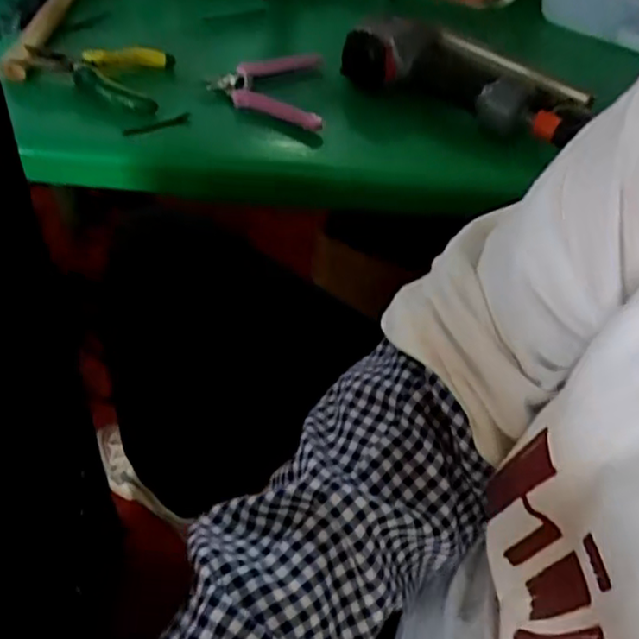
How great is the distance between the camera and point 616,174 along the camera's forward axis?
0.24 meters

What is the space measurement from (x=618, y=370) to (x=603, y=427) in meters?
0.02

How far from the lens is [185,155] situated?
610mm

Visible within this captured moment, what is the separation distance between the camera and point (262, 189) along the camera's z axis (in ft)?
2.02

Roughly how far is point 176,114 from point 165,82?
0.04 metres

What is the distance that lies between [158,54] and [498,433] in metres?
0.56

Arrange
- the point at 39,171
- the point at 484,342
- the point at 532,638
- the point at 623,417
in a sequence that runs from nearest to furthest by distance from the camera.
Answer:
the point at 623,417, the point at 532,638, the point at 484,342, the point at 39,171

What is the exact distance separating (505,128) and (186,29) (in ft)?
1.30

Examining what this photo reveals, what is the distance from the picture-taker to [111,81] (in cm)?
64.1

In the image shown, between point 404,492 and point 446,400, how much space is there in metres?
0.05

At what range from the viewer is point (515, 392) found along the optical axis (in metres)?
0.28

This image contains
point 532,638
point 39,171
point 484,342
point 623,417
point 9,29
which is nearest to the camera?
point 623,417

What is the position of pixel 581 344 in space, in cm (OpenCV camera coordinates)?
(10.1, 1.0, 26.3)

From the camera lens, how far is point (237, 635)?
250 millimetres

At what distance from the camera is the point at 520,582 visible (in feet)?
0.92

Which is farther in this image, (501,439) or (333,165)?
(333,165)

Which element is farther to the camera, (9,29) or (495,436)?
(9,29)

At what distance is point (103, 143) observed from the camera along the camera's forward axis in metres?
0.61

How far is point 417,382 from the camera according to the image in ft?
1.05

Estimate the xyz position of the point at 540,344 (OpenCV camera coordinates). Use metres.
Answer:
(0.089, 0.010, 0.273)

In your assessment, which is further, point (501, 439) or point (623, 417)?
point (501, 439)

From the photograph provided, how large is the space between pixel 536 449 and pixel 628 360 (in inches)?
2.26

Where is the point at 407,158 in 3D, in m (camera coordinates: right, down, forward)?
(0.082, -0.151, 0.638)
